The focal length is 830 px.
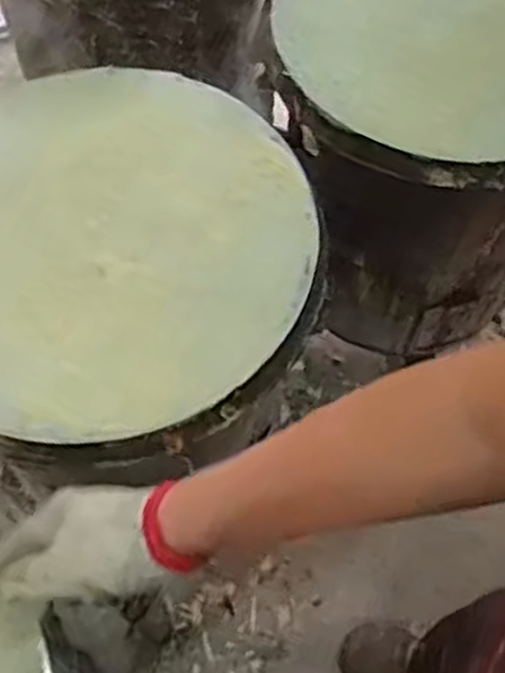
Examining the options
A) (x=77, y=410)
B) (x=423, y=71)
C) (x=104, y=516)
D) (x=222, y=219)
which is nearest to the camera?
(x=104, y=516)

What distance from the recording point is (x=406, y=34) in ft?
2.906

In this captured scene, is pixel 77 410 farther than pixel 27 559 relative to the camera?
Yes

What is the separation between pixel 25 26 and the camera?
3.462 feet

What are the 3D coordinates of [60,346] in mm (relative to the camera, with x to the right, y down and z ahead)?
(-157, 6, 696)

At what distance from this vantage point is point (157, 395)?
687mm

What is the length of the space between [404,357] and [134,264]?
0.626 meters

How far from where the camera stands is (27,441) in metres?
0.682

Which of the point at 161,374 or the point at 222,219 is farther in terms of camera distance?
the point at 222,219

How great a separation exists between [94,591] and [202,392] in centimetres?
20.0

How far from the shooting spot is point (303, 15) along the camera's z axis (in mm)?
873

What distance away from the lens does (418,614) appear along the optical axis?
1360 mm

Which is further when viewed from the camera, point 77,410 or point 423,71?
point 423,71

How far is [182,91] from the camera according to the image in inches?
32.88

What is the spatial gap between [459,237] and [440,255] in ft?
0.180

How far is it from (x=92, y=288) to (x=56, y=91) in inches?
9.23

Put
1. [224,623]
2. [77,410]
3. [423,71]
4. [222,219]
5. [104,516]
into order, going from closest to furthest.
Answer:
1. [104,516]
2. [77,410]
3. [222,219]
4. [423,71]
5. [224,623]

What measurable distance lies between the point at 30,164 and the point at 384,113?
1.173 ft

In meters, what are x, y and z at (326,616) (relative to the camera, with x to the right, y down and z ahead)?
(0.121, 0.442, 1.388)

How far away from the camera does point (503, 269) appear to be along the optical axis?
109.4cm

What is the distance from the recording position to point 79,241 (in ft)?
2.460

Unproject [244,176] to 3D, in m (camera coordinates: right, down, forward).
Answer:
(-0.008, -0.155, 0.787)

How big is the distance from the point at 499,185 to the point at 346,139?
163 millimetres
